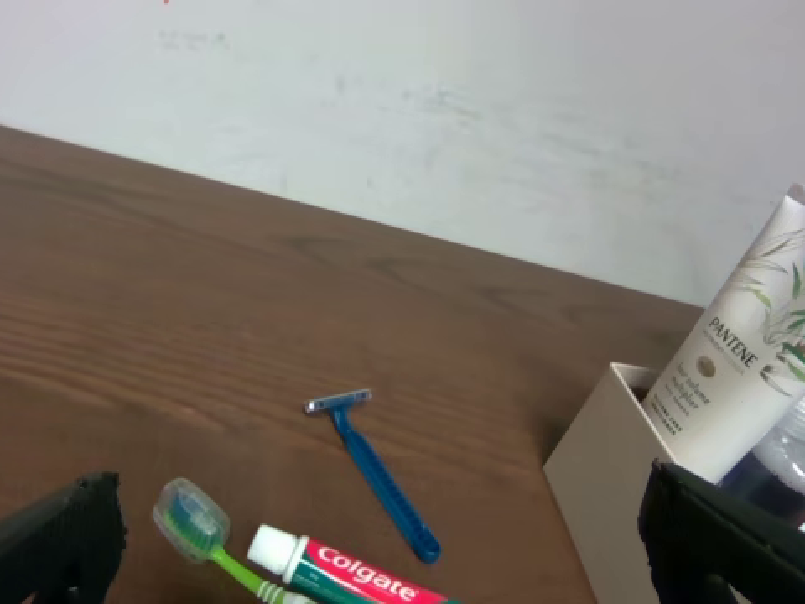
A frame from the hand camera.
**Question:** How far vertically does the toothpaste tube at pixel column 317, row 569 sit from the gripper's forward line, in the gripper's own frame (cm)? A rough figure will do.
**Answer:** Looks like 14 cm down.

**Question:** Which way is the toothbrush at pixel column 190, row 519 from the hand, and how far along each of the hand's axes (cm)? A rough figure will do.
**Answer:** 8 cm to the left, 12 cm down and 11 cm forward.

**Question:** For the toothpaste tube at pixel column 317, row 569, what's the left/right correction for the gripper (cm)? A rough figure will do.
**Answer:** Looks like 2 cm to the left.

**Question:** What forward advance puts the fingertips level with the toothpaste tube at pixel column 317, row 569 (cm)? A rough figure will do.
**Answer:** Still 9 cm.

